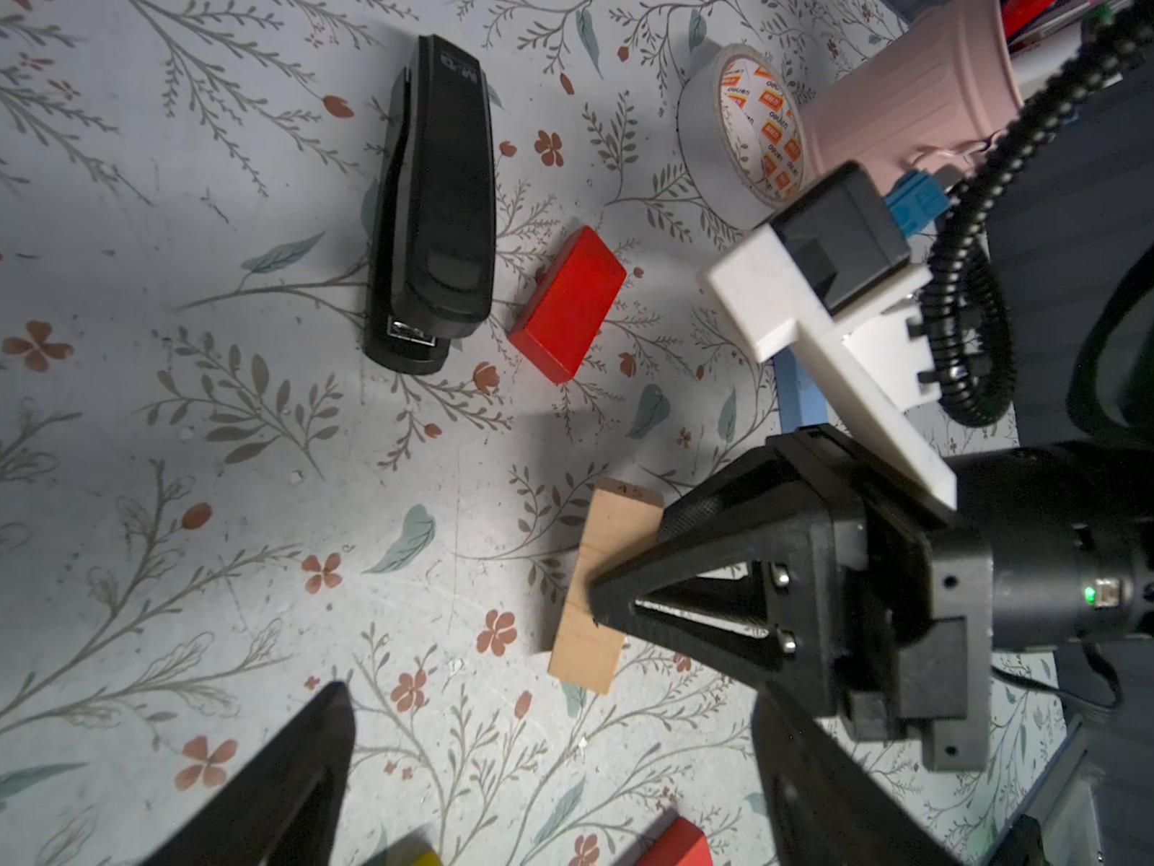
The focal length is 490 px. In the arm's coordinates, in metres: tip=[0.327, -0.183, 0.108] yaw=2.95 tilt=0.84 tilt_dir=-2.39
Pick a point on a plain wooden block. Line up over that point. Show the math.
Plain wooden block: at (626, 509)
Where the gripper would land: (411, 628)
Offset right in the image ≈ 0.058 m
Offset up in the image ≈ 0.038 m
Image right, in the arm's axes = (cos(yaw), sin(yaw)) = (cos(2.95), sin(2.95)) = (-0.982, 0.190)
Image up, in the arm's axes = (-sin(yaw), cos(yaw)) = (-0.190, -0.982)
Move = offset right × image right + offset up × image up = 0.058 × (-0.982, 0.190) + 0.038 × (-0.190, -0.982) = (-0.064, -0.026) m
Target = tip + move = (0.327, -0.183) + (-0.064, -0.026) = (0.263, -0.209) m
Length of the move = √((-0.064)² + (-0.026)²) = 0.069 m
Lined up already (within 0.02 m)? 0.069 ≥ 0.02, so no
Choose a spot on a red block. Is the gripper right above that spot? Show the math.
Red block: at (554, 332)
Where the gripper would land: (411, 628)
Offset right in the image ≈ 0.047 m
Offset up in the image ≈ 0.105 m
Image right, in the arm's axes = (cos(yaw), sin(yaw)) = (cos(2.95), sin(2.95)) = (-0.982, 0.190)
Image up, in the arm's axes = (-sin(yaw), cos(yaw)) = (-0.190, -0.982)
Move = offset right × image right + offset up × image up = 0.047 × (-0.982, 0.190) + 0.105 × (-0.190, -0.982) = (-0.066, -0.094) m
Target = tip + move = (0.327, -0.183) + (-0.066, -0.094) = (0.261, -0.277) m
Length of the move = √((-0.066)² + (-0.094)²) = 0.115 m
Lined up (within 0.02 m)? 0.115 ≥ 0.02, so no
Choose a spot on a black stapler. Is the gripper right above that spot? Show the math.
Black stapler: at (433, 239)
Where the gripper would land: (411, 628)
Offset right in the image ≈ -0.014 m, ignoring height (the point only appears right of the landing spot because of the viewpoint)
Offset up in the image ≈ 0.109 m
Image right, in the arm's axes = (cos(yaw), sin(yaw)) = (cos(2.95), sin(2.95)) = (-0.982, 0.190)
Image up, in the arm's axes = (-sin(yaw), cos(yaw)) = (-0.190, -0.982)
Move = offset right × image right + offset up × image up = -0.014 × (-0.982, 0.190) + 0.109 × (-0.190, -0.982) = (-0.007, -0.110) m
Target = tip + move = (0.327, -0.183) + (-0.007, -0.110) = (0.320, -0.293) m
Length of the move = √((-0.007)² + (-0.110)²) = 0.110 m
Lined up (within 0.02 m)? 0.110 ≥ 0.02, so no
